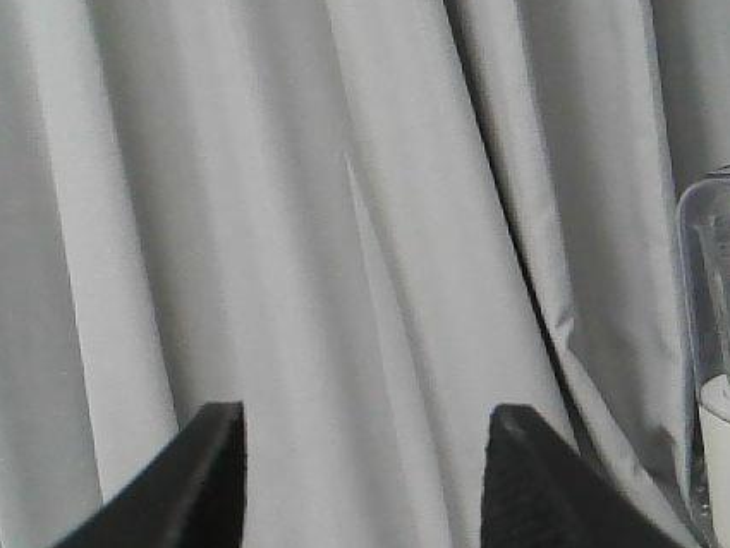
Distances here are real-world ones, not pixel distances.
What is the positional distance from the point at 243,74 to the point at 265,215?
127mm

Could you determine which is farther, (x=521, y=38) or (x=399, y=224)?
(x=399, y=224)

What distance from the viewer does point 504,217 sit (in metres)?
0.774

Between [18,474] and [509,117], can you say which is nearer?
[509,117]

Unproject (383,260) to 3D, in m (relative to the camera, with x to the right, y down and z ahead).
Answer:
(0.017, -0.013, 0.799)

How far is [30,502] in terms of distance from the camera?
2.701 ft

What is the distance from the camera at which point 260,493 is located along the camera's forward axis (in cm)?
84.4

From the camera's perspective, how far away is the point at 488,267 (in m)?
0.781

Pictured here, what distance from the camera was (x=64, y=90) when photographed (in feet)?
2.478

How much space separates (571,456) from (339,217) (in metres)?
0.693

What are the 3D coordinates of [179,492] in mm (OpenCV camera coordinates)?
(-20, 23, 92)

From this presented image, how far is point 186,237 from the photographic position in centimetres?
79.4

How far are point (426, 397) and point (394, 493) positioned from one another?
0.323 feet

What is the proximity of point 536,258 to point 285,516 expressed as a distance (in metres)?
0.348

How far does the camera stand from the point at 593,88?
30.99 inches

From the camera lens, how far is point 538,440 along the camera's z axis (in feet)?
0.348

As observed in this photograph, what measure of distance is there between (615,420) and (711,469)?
0.111 m

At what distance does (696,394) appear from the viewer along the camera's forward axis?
0.801m

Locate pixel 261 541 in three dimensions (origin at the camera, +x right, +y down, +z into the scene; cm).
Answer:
(-10.1, 26.2, 84.9)

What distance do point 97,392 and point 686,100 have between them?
61.6 centimetres

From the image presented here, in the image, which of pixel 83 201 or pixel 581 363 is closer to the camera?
pixel 83 201
